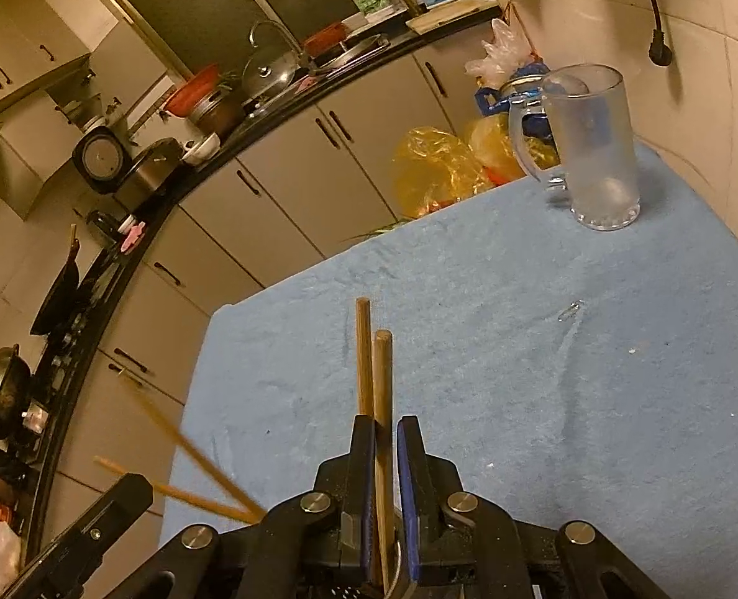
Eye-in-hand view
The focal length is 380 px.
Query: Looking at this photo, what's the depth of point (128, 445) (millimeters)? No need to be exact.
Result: 882 millimeters.
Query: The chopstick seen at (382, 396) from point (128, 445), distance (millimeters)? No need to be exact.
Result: 1101 millimeters.
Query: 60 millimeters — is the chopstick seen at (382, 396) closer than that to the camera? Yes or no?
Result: No.
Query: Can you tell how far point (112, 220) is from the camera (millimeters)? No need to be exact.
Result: 1483 millimeters.
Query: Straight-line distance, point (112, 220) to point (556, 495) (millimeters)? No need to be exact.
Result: 1919 millimeters.
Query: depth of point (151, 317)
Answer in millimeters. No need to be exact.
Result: 1143 millimeters.
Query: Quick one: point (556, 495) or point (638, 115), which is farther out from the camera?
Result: Point (638, 115).
